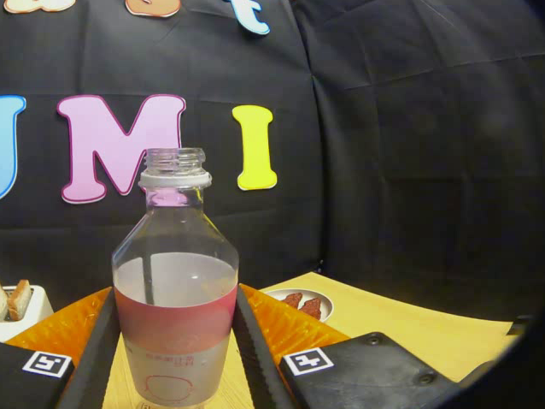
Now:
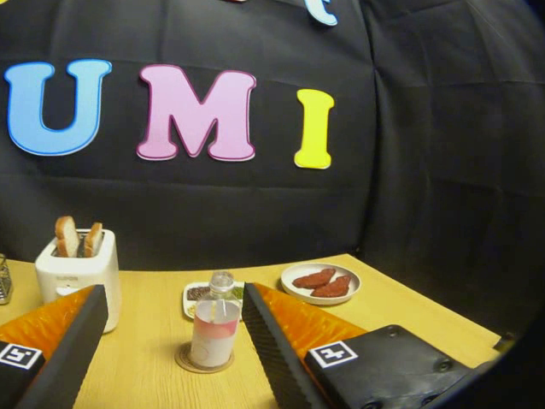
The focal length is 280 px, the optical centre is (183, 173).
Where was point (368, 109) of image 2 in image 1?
[310, 118]
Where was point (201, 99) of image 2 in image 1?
[126, 130]
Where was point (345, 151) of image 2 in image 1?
[291, 166]
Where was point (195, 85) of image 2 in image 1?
[118, 115]
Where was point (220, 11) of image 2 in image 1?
[145, 30]
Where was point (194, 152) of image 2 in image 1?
[125, 190]
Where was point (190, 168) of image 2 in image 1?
[123, 207]
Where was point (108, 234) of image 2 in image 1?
[38, 290]
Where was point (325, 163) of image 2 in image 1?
[271, 181]
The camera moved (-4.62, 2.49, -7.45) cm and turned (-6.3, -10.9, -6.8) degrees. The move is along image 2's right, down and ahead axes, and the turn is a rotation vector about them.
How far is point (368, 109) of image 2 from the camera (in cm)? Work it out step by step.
In image 1: (310, 118)
Lens distortion: too large to triangulate
Depth by eye ≈ 96.5 cm
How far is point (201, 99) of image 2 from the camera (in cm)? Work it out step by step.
In image 1: (126, 130)
Lens distortion: too large to triangulate
Depth by eye ≈ 77.8 cm
